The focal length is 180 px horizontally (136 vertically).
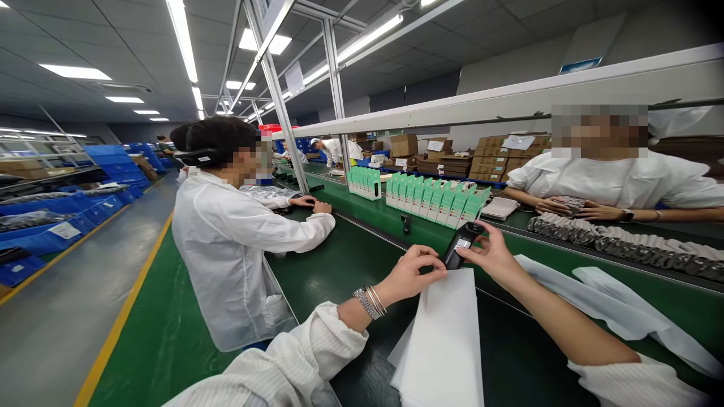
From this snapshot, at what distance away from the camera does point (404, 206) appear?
837mm

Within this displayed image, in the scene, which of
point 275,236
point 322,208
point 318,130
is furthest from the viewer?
point 322,208

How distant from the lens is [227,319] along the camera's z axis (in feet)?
1.982

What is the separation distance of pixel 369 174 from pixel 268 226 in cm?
61.9

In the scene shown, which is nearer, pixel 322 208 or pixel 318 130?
pixel 318 130

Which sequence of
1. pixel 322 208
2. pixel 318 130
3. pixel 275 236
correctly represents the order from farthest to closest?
1. pixel 322 208
2. pixel 318 130
3. pixel 275 236

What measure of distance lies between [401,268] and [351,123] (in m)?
0.557

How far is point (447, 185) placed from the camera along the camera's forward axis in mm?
674

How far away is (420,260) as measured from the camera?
0.324m

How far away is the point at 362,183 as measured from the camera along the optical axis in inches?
40.37

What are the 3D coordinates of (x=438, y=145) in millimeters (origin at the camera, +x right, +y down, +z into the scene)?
(1609, -1589, 3566)

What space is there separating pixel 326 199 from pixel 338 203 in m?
0.111

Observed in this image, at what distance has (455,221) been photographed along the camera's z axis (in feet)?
2.179

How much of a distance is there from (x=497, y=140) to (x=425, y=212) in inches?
119.20

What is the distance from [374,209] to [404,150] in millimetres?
4033

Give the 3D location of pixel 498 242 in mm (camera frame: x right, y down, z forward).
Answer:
(256, 92, 325)

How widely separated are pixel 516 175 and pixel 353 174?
2.792 ft

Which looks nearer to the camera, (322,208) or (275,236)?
(275,236)

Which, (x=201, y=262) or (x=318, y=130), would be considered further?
(x=318, y=130)

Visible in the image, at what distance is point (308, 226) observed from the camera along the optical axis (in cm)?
59.5

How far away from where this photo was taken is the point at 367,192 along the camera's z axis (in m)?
1.010

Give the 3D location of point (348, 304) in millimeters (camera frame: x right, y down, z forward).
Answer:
(-15, 218, 294)

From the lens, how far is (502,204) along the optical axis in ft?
2.608
